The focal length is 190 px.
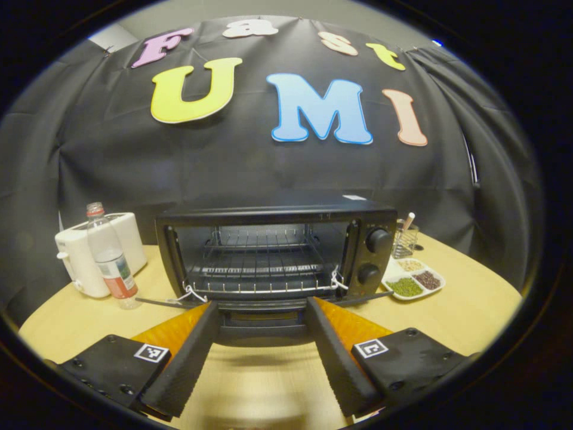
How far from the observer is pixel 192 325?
0.308ft

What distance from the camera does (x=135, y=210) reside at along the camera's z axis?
0.502 metres

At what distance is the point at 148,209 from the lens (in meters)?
0.513

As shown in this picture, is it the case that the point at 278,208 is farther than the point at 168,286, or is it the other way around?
the point at 168,286

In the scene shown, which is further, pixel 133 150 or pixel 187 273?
pixel 133 150

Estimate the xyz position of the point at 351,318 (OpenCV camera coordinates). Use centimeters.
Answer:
(4.8, 7.8, 10.8)

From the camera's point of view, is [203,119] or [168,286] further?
[203,119]

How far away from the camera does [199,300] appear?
10.72 inches

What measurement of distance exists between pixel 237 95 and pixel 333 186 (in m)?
0.459

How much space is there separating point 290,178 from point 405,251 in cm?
42.1

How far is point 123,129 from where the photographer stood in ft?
1.376

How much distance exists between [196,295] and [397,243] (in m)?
0.520

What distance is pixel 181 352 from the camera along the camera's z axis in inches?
2.41

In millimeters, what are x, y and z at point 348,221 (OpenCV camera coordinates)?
(84, 9, 245)

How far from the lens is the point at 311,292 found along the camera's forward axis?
11.60 inches

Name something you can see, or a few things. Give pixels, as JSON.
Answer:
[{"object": "wooden table", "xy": [471, 311]}, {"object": "black electric oven", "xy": [268, 251]}, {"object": "white toaster", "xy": [80, 257]}, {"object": "wire mesh cup", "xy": [404, 238]}, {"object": "plastic water bottle", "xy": [113, 262]}]

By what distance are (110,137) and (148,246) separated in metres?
0.503

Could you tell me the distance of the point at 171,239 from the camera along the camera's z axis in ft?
0.767
